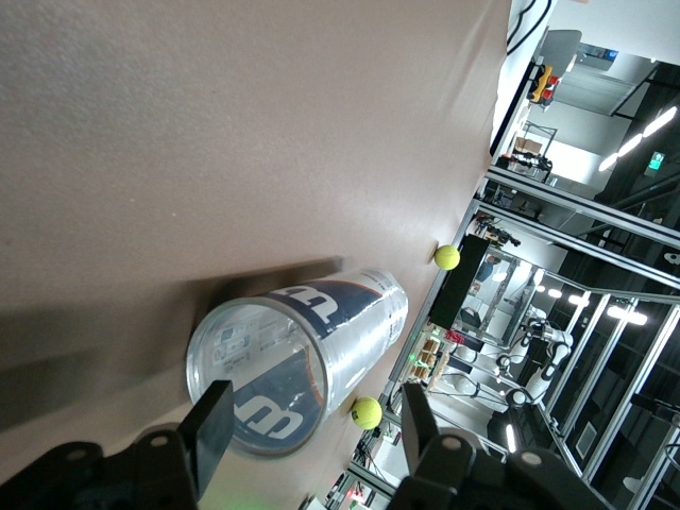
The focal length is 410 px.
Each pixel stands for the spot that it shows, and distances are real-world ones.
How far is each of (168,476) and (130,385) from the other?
0.090m

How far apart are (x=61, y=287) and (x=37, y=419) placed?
0.157ft

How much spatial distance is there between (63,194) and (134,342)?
0.071 meters

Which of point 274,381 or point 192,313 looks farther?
point 274,381

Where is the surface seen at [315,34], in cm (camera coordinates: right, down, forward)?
(-1.3, -10.0, 18.1)

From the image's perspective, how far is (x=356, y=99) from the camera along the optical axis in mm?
250

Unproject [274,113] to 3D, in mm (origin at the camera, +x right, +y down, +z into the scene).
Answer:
(-30, -64, 180)

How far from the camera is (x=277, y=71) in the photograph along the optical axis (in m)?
0.169

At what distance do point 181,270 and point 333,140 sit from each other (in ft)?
0.407

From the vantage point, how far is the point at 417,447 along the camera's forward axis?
126mm

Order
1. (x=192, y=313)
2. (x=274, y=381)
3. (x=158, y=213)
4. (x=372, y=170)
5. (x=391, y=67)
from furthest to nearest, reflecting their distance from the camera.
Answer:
(x=372, y=170) → (x=391, y=67) → (x=274, y=381) → (x=192, y=313) → (x=158, y=213)

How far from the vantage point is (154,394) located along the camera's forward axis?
186 millimetres

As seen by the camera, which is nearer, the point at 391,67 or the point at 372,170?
the point at 391,67

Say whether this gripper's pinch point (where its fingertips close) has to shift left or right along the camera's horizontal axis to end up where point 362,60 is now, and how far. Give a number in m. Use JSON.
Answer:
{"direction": "right", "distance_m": 0.022}

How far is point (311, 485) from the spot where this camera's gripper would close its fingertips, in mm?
781

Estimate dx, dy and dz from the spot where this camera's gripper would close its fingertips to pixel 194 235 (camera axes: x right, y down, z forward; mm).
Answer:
(-49, -72, 1)

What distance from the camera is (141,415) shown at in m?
0.184

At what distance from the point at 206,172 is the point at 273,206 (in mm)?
60

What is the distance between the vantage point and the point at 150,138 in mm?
126

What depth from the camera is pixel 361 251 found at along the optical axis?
412 mm

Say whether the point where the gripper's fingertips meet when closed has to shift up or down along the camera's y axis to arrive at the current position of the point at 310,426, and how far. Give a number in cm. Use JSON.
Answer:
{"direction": "down", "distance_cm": 2.1}

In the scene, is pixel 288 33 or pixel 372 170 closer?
pixel 288 33

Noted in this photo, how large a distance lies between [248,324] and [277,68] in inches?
4.94

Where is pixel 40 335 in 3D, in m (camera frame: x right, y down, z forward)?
(-0.089, 0.022, 0.120)

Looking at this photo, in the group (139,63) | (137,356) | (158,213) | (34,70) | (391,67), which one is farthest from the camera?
(391,67)

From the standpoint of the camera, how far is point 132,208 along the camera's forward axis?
0.131 m

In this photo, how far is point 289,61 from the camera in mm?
173
